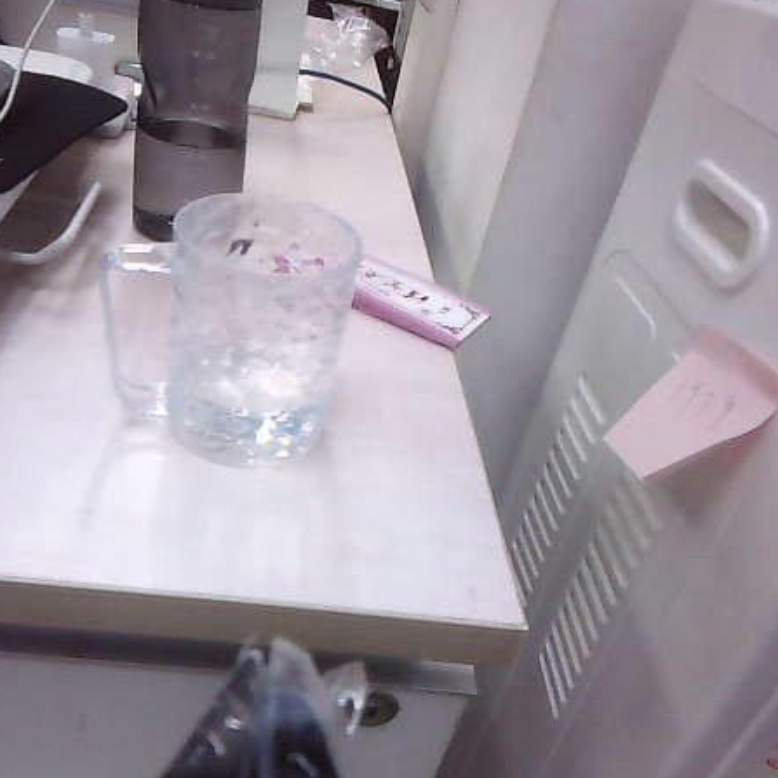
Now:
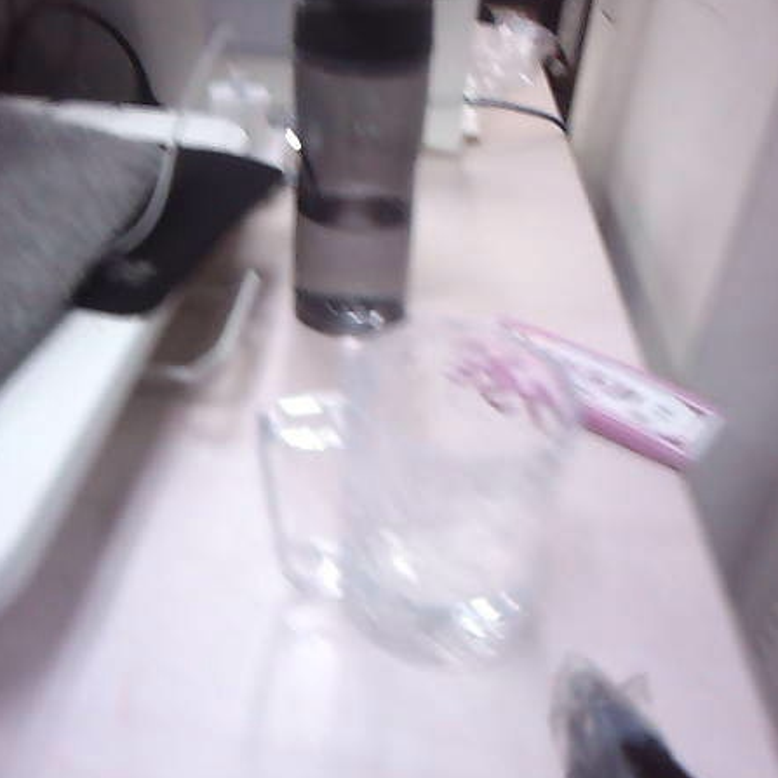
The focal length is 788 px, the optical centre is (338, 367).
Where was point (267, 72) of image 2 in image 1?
[114, 24]
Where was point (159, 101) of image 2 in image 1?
[5, 42]
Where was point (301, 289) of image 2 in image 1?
[141, 208]
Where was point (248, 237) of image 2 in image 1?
[92, 164]
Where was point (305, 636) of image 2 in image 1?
[136, 449]
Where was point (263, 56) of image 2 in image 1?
[112, 11]
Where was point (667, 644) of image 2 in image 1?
[427, 456]
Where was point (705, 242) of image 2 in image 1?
[485, 184]
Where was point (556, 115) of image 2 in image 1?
[380, 94]
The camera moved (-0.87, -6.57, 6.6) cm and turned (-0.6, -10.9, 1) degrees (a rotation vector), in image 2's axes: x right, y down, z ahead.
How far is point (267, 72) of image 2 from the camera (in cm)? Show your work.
In image 1: (114, 24)
Lens distortion: small
Corrected for the turn = (114, 24) rotated by (0.6, 10.9, -1) degrees = (263, 29)
Shift in y = 29 − 72 = -43 px
Pixels from centre = 29 − 367 = -338 px
Depth = (focal length × move down − pixels from centre × move ahead) / shift = (788 × (-6.57) − (-338) × 6.6) / (-43) = (-5177.16 − (-2230.8)) / (-43) = -2946.36 / (-43) = 68.5 cm
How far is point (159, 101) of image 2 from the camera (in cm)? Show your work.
In image 1: (5, 42)
Lens distortion: small
Corrected for the turn = (5, 42) rotated by (0.6, 10.9, -1) degrees = (164, 56)
Shift in y = 56 − 101 = -45 px
Pixels from centre = 56 − 367 = -311 px
Depth = (focal length × move down − pixels from centre × move ahead) / shift = (788 × (-6.57) − (-311) × 6.6) / (-45) = (-5177.16 − (-2052.6)) / (-45) = -3124.56 / (-45) = 69.4 cm
